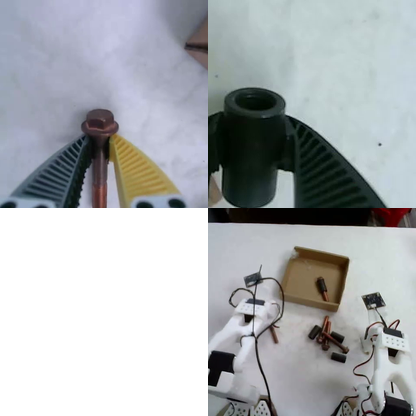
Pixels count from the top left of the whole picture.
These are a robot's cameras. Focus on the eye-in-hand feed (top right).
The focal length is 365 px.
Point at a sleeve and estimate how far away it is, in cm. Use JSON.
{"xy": [253, 162], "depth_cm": 11.6}
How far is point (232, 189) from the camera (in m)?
0.122
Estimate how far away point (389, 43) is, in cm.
13.5
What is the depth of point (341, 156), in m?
0.106
